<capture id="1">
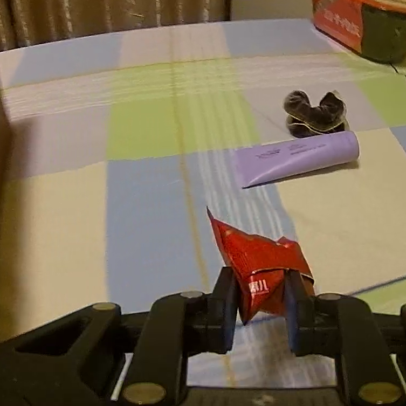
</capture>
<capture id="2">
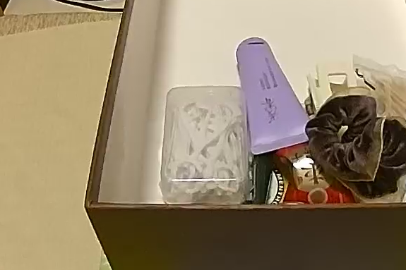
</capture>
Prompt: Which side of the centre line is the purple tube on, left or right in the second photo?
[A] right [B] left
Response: [A] right

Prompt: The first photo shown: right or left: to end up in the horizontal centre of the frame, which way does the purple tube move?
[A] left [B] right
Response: [A] left

